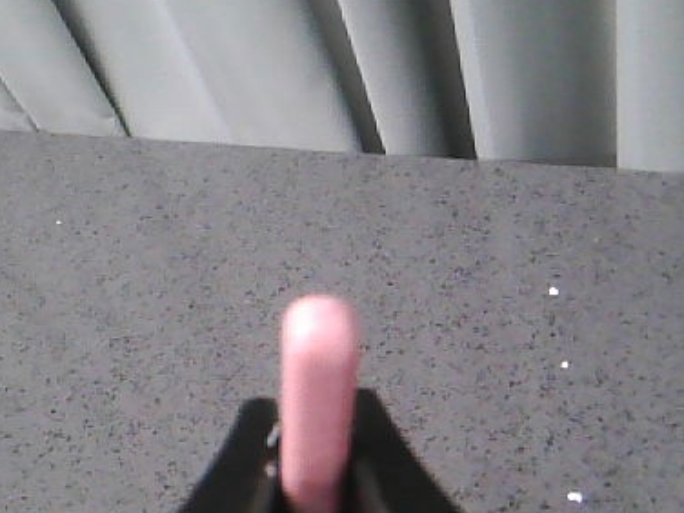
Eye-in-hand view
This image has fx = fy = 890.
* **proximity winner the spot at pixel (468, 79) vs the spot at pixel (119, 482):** the spot at pixel (119, 482)
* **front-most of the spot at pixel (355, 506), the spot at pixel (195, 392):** the spot at pixel (355, 506)
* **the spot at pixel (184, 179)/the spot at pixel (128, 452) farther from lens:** the spot at pixel (184, 179)
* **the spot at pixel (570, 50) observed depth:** 19.8 in
